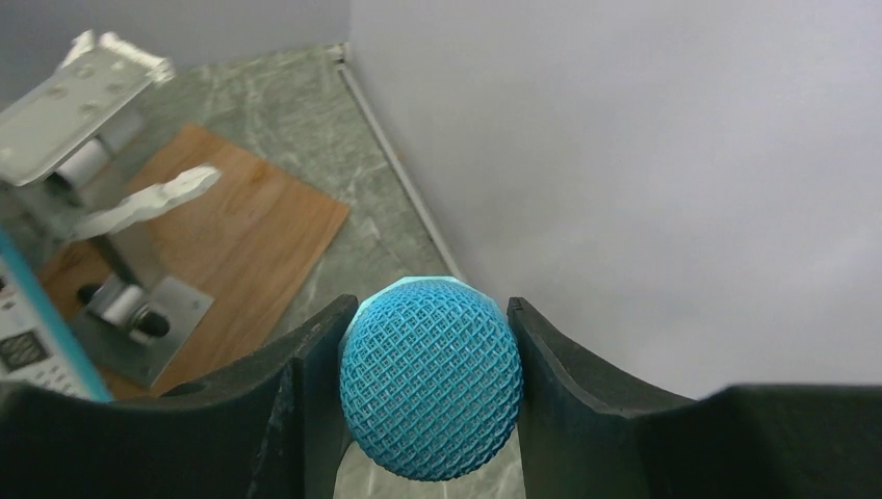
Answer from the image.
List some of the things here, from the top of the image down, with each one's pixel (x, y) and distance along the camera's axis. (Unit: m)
- metal clamp stand: [59, 143], 0.240 m
- brown wooden board: [250, 242], 0.504 m

